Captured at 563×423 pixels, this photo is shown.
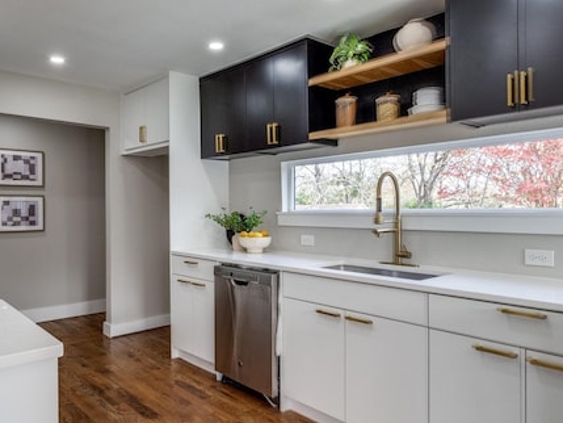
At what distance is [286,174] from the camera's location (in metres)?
3.67

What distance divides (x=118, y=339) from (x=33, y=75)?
255 centimetres

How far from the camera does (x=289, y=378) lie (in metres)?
2.75

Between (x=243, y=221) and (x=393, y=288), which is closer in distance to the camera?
(x=393, y=288)

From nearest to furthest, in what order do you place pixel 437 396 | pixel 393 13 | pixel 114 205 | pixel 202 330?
pixel 437 396
pixel 393 13
pixel 202 330
pixel 114 205

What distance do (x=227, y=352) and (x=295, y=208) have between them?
1265mm

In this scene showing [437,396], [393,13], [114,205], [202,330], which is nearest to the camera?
[437,396]

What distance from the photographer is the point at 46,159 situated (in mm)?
4677

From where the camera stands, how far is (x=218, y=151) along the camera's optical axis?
3703 millimetres

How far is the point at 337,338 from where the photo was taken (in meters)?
2.49

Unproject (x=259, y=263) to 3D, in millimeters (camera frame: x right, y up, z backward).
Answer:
(-155, -343, -2945)

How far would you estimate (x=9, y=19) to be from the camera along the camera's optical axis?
2592 millimetres

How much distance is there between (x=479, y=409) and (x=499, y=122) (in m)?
1.41

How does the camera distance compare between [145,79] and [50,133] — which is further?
[50,133]

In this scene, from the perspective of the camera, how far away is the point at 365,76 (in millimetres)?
2920

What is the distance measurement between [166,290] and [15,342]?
3516 mm

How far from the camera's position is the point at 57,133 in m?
4.74

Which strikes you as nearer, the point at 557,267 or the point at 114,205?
the point at 557,267

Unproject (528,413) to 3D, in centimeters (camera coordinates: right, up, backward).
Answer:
(95, -79, -185)

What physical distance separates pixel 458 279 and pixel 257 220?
5.60 feet

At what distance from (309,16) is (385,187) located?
1202mm

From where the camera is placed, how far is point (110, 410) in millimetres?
2707

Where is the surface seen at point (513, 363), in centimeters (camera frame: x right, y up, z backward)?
(92, -61, -189)
